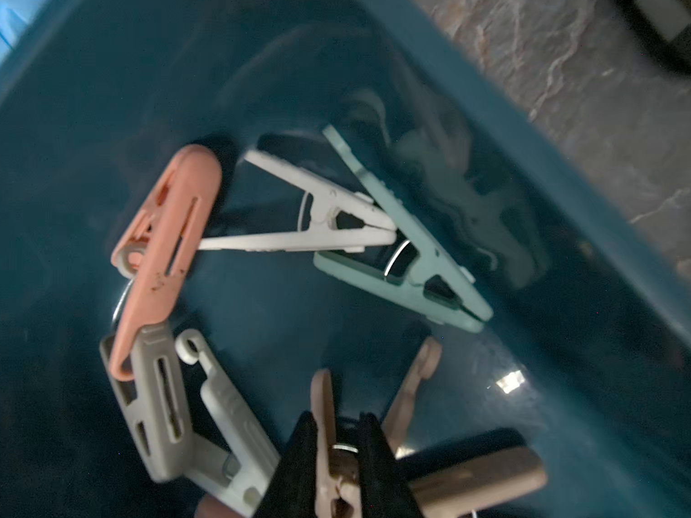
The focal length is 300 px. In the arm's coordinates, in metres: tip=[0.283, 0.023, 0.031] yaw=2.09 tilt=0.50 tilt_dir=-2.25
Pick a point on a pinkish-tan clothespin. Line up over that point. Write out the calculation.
Pinkish-tan clothespin: pixel (325, 403)
Spot straight below the gripper: (352, 398)
Offset right in the image ≈ -0.009 m
Offset up in the image ≈ 0.000 m
Image right, in the arm's axes = (cos(yaw), sin(yaw)) = (cos(2.09), sin(2.09)) = (-0.496, 0.868)
Image up, in the arm's axes = (-sin(yaw), cos(yaw)) = (-0.868, -0.496)
Move = offset right × image right + offset up × image up = -0.009 × (-0.496, 0.868) + 0.000 × (-0.868, -0.496) = (0.004, -0.008) m
New position = tip + move = (0.283, 0.023) + (0.004, -0.008) = (0.287, 0.015) m
Distance to move = √(0.004² + (-0.008)²) = 0.009 m
Lined up before the move (within 0.02 m)? 0.009 < 0.02, so yes
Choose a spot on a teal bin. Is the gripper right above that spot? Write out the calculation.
Teal bin: pixel (63, 121)
Spot straight below the gripper: (352, 398)
Offset right in the image ≈ -0.060 m
Offset up in the image ≈ 0.079 m
Image right, in the arm's axes = (cos(yaw), sin(yaw)) = (cos(2.09), sin(2.09)) = (-0.496, 0.868)
Image up, in the arm's axes = (-sin(yaw), cos(yaw)) = (-0.868, -0.496)
Move = offset right × image right + offset up × image up = -0.060 × (-0.496, 0.868) + 0.079 × (-0.868, -0.496) = (-0.039, -0.091) m
New position = tip + move = (0.283, 0.023) + (-0.039, -0.091) = (0.244, -0.068) m
Distance to move = √((-0.039)² + (-0.091)²) = 0.099 m
Lined up (within 0.02 m)? 0.099 ≥ 0.02, so no
